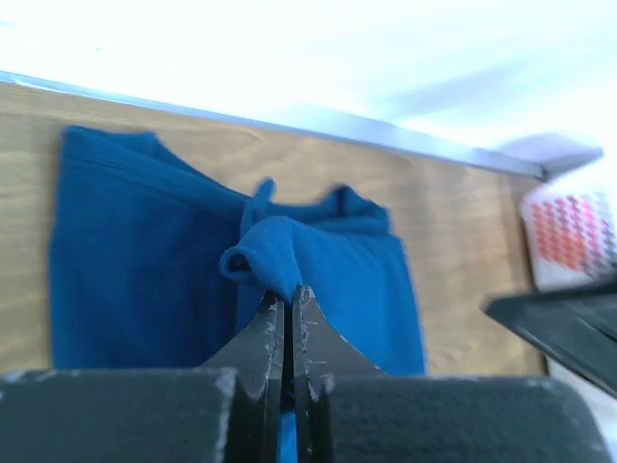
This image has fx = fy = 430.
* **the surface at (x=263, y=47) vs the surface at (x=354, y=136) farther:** The surface at (x=354, y=136)
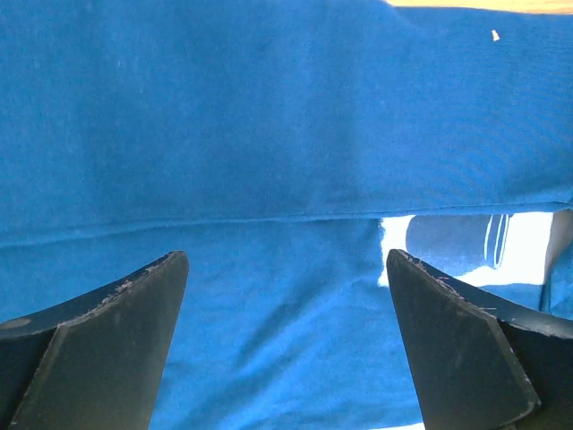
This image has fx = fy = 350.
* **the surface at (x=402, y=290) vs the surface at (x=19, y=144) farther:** The surface at (x=19, y=144)
